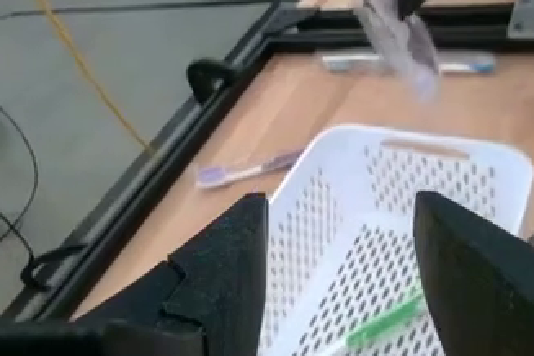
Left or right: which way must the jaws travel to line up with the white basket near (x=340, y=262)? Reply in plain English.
My answer: right.
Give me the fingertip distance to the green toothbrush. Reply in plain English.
Around 25.6 centimeters, I'd say.
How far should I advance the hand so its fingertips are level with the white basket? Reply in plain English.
Around 22.9 centimeters forward.
